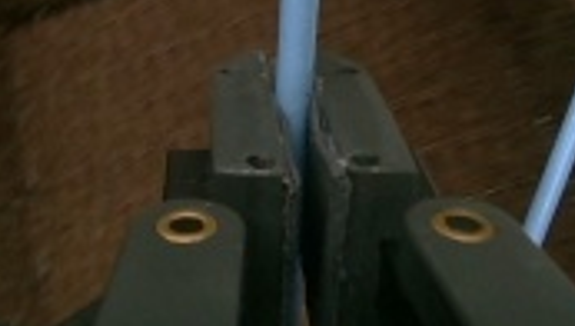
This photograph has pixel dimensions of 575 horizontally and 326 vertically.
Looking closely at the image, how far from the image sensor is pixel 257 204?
8.1 centimetres

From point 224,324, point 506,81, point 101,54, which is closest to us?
point 224,324

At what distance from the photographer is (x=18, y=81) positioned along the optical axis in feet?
1.293

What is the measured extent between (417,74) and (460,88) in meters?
0.021

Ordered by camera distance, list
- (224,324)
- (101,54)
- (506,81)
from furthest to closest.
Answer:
(101,54) → (506,81) → (224,324)

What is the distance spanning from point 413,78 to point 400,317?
28.1cm

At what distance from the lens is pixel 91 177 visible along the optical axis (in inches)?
14.53

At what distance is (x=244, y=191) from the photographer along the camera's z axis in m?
0.081

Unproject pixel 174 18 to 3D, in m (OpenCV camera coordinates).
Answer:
(-0.062, -0.079, 0.387)

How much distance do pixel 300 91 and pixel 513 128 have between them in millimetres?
259

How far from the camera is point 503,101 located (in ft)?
1.111

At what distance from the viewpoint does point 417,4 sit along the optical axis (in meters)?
0.363

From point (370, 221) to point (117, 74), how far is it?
32.3cm

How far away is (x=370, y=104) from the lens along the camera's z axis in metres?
0.095

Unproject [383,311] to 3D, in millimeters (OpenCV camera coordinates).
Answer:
(10, 16, 85)

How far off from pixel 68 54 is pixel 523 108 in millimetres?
239

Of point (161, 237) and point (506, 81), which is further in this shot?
point (506, 81)

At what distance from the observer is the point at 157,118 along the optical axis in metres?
0.371

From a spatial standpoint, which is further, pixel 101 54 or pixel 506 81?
pixel 101 54

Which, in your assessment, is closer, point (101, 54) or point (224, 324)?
point (224, 324)

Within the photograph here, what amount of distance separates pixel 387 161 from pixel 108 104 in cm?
31.7

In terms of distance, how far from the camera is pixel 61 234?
14.29 inches

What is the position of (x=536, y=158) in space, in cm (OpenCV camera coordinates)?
(10.7, -0.3, 32.9)
